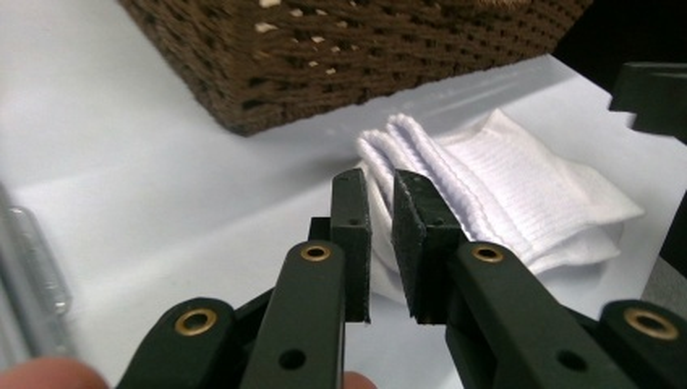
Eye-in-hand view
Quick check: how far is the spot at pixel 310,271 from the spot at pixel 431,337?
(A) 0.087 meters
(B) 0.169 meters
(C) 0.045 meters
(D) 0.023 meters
(A)
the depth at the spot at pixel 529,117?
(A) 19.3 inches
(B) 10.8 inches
(B)
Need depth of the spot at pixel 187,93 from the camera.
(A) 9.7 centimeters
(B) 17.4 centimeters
(B)
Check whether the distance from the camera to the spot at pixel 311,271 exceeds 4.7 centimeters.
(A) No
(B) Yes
(B)
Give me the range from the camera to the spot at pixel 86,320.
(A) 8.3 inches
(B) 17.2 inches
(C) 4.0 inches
(C)
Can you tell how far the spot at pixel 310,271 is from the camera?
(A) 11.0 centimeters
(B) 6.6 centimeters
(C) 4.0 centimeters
(B)
